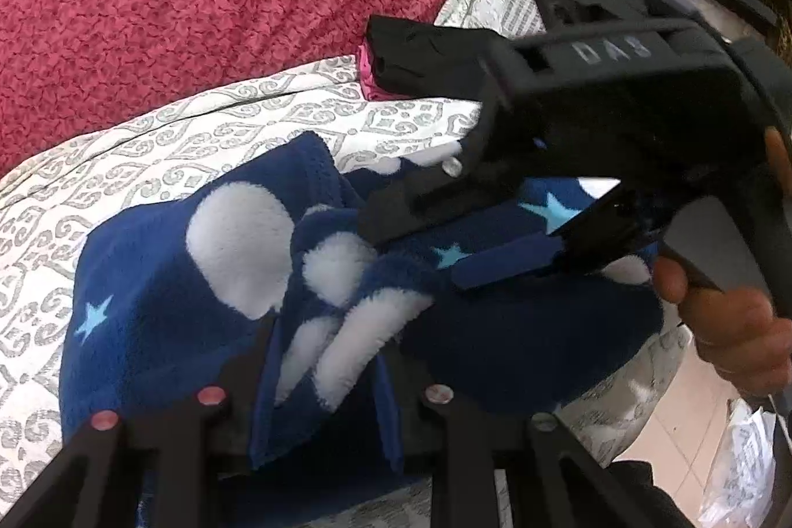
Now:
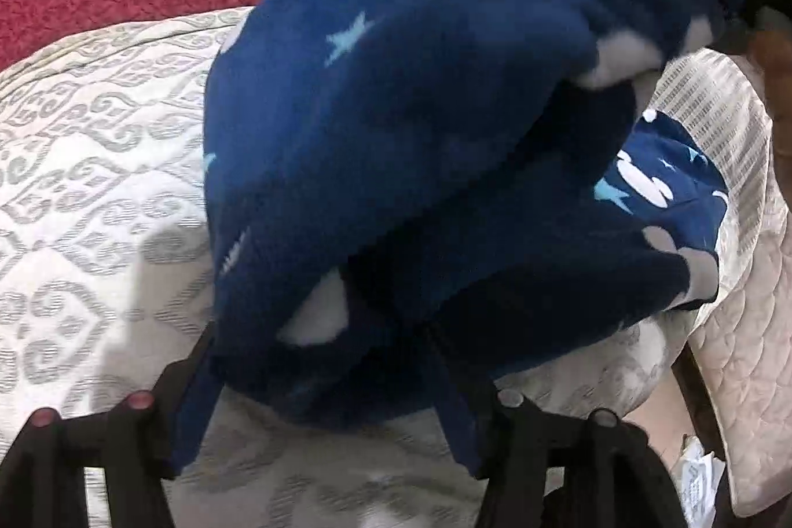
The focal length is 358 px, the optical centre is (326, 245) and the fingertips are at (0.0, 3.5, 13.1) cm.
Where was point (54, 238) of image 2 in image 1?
[35, 371]
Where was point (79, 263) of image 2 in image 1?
[57, 393]
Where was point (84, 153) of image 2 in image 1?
[51, 285]
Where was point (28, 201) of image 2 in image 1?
[12, 334]
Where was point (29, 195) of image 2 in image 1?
[13, 328]
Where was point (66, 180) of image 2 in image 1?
[40, 313]
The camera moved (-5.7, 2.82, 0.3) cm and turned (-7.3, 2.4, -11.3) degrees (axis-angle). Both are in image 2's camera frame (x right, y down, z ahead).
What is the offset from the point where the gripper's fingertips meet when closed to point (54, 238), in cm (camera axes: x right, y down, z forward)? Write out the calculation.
In image 1: (35, 371)
Lens distortion: too large to triangulate
Estimated depth ≈ 17.6 cm
Right of the camera ≈ -17.1 cm
Down from the camera ≈ -0.4 cm
From the fingertips = (right, down, depth) - fingertips = (-17.1, -0.4, 17.6) - (0.0, 3.5, 13.1) = (-17.1, -3.9, 4.5) cm
Between the fingers? no
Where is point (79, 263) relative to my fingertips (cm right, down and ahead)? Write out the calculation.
In image 1: (57, 393)
Lens distortion: too large to triangulate
Estimated depth ≈ 16.6 cm
Right of the camera ≈ -13.9 cm
Down from the camera ≈ 1.0 cm
From the fingertips = (right, down, depth) - fingertips = (-13.9, 1.0, 16.6) - (0.0, 3.5, 13.1) = (-13.9, -2.5, 3.5) cm
Between the fingers? no
